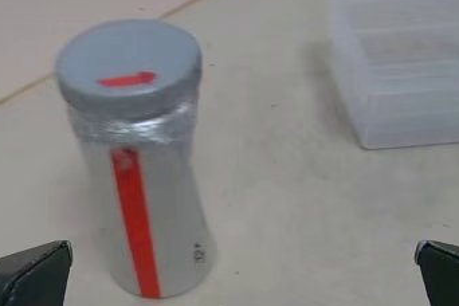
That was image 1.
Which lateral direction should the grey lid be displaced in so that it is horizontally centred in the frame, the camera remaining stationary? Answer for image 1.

right

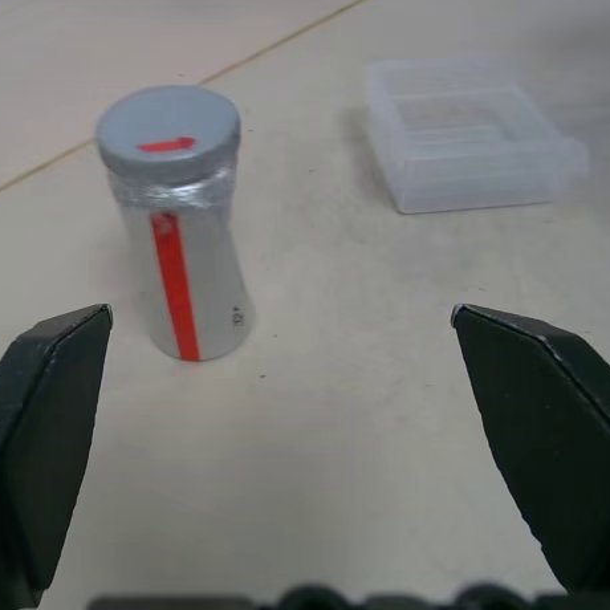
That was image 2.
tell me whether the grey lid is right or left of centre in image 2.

left

